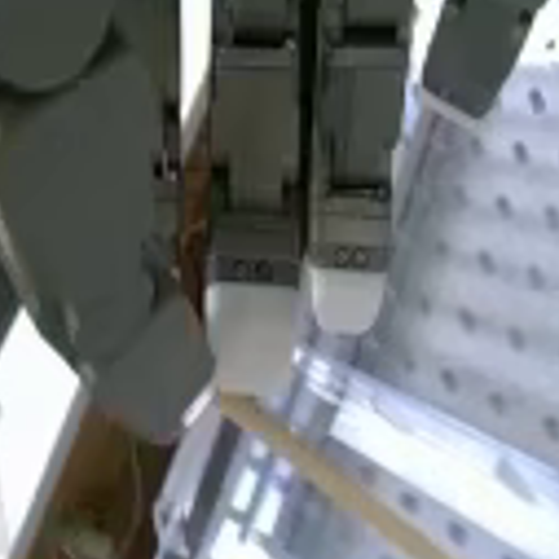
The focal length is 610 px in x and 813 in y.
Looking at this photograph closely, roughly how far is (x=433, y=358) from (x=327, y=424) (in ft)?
0.211

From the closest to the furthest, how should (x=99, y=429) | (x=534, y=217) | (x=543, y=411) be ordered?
(x=543, y=411)
(x=534, y=217)
(x=99, y=429)

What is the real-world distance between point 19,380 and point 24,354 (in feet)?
0.083

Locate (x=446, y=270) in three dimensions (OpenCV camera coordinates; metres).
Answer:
(0.090, -0.004, 0.339)

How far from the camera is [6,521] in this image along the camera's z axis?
0.597 metres

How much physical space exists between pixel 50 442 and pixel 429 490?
0.423m

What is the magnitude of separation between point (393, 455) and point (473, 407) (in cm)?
4.3

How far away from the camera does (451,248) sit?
1.123 feet

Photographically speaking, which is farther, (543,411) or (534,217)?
(534,217)

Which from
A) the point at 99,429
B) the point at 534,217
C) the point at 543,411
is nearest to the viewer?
the point at 543,411

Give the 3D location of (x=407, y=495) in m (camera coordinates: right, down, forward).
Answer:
(0.061, 0.079, 0.307)

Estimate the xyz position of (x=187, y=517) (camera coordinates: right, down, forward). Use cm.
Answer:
(-4.9, 9.4, 32.1)

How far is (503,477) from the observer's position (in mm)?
276

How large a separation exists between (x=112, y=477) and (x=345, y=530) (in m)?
1.374

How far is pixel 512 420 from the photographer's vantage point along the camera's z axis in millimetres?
293

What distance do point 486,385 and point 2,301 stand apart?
615 millimetres

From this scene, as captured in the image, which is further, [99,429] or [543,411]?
[99,429]

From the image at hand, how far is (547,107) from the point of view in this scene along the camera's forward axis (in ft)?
1.092

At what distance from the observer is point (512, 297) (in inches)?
12.27

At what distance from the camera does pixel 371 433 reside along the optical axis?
32.7 cm

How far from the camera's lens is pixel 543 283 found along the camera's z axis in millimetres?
305

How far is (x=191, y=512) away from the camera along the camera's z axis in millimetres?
325

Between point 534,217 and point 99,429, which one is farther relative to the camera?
point 99,429
